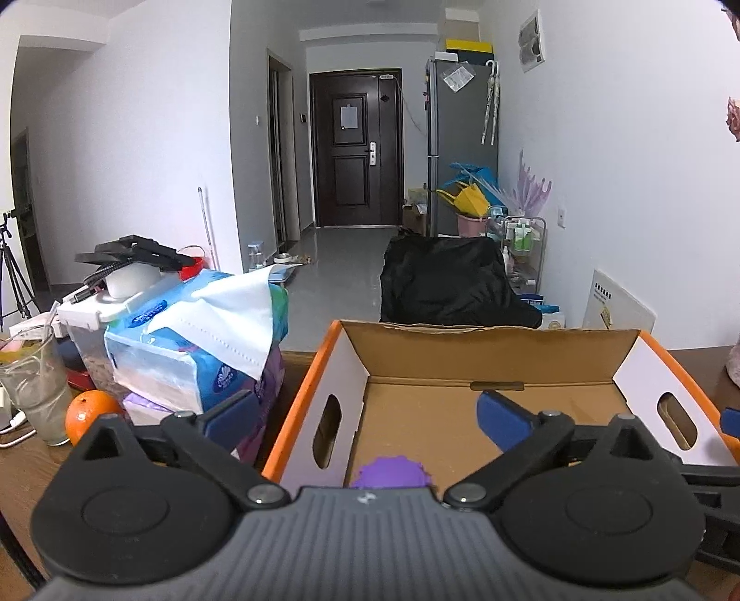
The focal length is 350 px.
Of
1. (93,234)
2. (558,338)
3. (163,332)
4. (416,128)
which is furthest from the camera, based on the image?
(416,128)

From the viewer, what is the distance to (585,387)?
12.29 inches

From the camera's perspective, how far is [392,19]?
2969mm

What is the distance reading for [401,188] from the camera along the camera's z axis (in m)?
4.23

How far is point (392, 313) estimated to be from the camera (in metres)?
1.18

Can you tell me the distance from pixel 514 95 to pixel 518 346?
2.33m

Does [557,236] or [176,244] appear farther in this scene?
[176,244]

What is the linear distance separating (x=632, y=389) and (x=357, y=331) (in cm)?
29.4

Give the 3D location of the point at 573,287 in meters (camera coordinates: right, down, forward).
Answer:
(0.924, -0.094, 1.360)

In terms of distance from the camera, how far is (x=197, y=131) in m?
2.06

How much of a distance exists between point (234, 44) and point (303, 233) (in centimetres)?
249.6

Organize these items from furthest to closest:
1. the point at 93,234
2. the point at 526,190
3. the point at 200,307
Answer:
the point at 93,234
the point at 526,190
the point at 200,307

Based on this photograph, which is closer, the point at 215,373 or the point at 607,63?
the point at 215,373

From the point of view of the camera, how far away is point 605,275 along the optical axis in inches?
42.45

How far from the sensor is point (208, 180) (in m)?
2.22

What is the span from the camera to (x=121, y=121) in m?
1.99

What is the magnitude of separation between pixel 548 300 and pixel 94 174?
3617 mm

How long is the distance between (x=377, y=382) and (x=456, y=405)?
8.2 cm

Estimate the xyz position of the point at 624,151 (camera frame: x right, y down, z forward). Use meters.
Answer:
(0.899, -0.549, 0.874)

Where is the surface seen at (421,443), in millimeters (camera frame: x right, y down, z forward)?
(44, 112, 270)

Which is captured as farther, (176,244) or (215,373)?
(176,244)

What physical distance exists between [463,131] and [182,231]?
2326 millimetres

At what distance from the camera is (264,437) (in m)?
0.28
